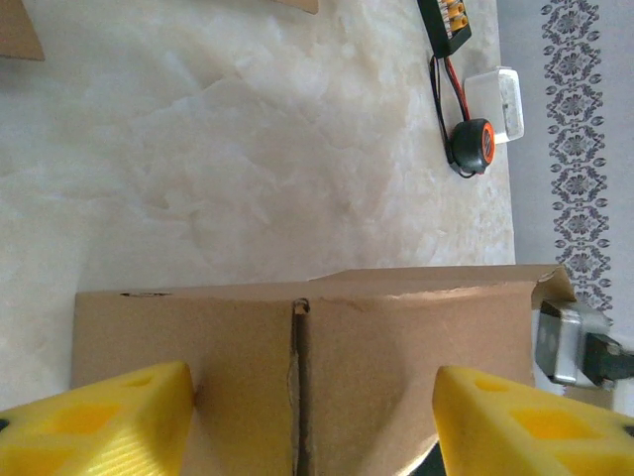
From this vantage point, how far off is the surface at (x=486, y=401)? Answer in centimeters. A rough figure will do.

7 centimeters

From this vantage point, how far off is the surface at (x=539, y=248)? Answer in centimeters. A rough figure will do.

63 centimeters

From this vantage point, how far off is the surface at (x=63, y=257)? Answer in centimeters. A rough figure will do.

18 centimeters

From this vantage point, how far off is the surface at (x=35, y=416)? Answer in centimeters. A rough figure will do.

7 centimeters

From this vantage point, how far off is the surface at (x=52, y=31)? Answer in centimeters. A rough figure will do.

18 centimeters

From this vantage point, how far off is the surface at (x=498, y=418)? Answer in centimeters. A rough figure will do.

7 centimeters

